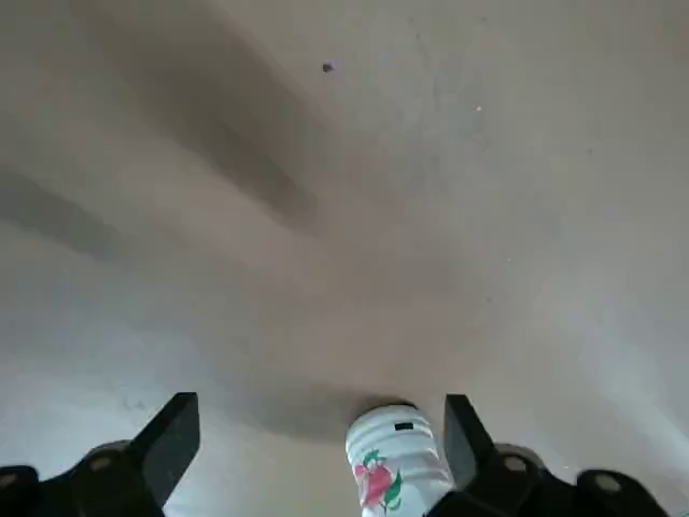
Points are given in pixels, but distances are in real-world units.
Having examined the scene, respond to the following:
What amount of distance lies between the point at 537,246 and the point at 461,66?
12.0cm

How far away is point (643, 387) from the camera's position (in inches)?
15.29

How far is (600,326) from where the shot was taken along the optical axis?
1.015ft

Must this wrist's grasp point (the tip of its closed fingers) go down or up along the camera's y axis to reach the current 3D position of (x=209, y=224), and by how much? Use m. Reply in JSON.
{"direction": "up", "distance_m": 0.069}

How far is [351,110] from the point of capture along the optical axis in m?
0.172

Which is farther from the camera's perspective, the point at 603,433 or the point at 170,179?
the point at 603,433

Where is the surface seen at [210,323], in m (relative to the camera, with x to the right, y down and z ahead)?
(-0.074, 0.032, 0.227)

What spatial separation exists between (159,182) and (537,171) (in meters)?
0.179

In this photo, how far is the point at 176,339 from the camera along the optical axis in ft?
0.751

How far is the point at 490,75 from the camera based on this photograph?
175mm

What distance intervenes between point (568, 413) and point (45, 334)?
41.6 centimetres

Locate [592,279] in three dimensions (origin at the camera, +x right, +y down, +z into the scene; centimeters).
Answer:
(16.2, 1.0, 27.3)

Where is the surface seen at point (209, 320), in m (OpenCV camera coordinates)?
(-0.074, 0.030, 0.225)

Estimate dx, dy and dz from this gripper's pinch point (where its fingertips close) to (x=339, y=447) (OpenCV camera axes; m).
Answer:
(0.003, 0.098, 0.182)

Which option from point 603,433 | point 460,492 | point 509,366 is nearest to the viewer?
point 460,492

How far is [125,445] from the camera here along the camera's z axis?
0.110 metres

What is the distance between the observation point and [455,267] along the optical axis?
23.9cm

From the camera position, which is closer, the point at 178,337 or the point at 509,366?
the point at 178,337

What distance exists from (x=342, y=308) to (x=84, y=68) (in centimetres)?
16.2

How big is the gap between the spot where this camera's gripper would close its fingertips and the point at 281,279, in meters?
0.080

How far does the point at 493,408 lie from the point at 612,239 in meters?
0.173

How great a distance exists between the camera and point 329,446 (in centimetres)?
33.3

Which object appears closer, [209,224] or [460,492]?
[460,492]

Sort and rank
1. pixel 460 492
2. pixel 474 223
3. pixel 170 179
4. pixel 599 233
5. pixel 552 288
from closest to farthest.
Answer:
pixel 460 492 < pixel 170 179 < pixel 474 223 < pixel 599 233 < pixel 552 288

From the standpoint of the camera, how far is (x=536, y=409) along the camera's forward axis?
1.212 ft

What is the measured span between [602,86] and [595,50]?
1.8 cm

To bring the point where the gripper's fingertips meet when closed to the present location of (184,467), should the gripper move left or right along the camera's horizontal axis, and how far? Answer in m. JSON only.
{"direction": "left", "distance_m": 0.043}
